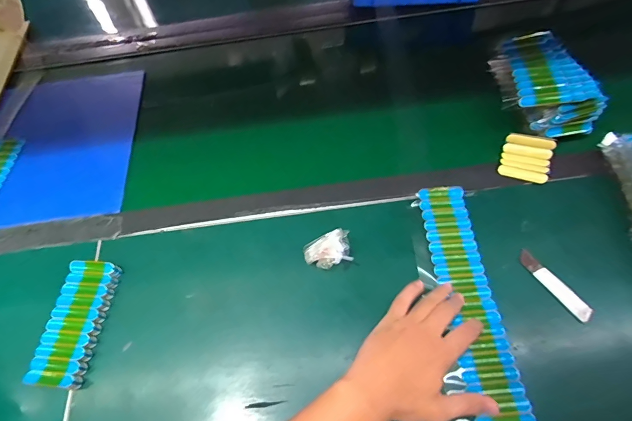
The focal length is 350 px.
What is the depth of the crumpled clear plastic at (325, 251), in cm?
46.1
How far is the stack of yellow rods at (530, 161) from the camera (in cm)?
52.0
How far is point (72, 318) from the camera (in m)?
0.438
